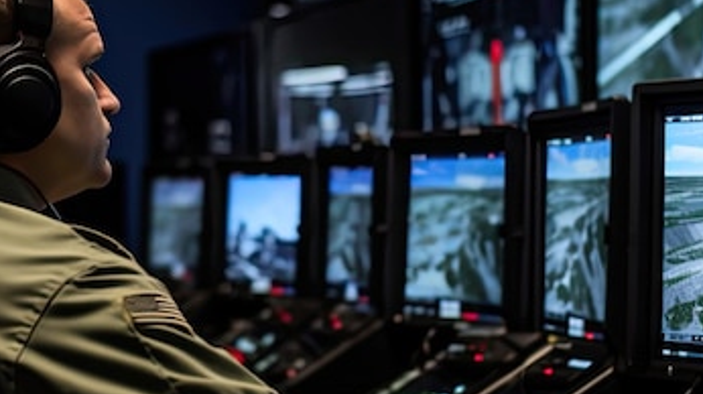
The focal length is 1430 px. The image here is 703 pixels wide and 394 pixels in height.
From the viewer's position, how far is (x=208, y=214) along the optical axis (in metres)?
4.46

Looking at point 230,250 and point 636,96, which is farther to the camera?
point 230,250

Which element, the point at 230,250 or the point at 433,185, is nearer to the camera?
the point at 433,185

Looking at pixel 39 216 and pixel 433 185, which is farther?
pixel 433 185

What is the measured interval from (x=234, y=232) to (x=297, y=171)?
17.9 inches

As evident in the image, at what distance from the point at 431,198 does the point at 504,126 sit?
32cm

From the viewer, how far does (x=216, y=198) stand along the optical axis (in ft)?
14.4

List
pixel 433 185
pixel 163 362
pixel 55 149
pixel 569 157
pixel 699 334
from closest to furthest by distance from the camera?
1. pixel 163 362
2. pixel 55 149
3. pixel 699 334
4. pixel 569 157
5. pixel 433 185

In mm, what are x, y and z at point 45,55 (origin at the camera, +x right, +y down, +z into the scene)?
(-346, -160, 1619)

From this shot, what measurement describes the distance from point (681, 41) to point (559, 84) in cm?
44

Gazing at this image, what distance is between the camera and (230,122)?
541 centimetres

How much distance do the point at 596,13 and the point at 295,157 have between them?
104 cm

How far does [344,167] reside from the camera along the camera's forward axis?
3.67 m

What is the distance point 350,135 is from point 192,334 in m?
3.05

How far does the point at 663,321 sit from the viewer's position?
2.20 meters

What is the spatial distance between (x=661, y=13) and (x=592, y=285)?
821 mm

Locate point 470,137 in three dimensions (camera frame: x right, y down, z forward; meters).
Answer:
(0.25, -0.13, 3.01)

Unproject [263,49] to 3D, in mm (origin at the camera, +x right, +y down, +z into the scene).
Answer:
(-320, -532, 5182)

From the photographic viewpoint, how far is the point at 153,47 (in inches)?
287

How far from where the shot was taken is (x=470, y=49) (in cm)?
378

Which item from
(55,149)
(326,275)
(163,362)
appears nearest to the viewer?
(163,362)

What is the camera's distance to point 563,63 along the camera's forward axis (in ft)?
11.2

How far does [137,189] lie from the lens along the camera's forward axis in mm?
7358
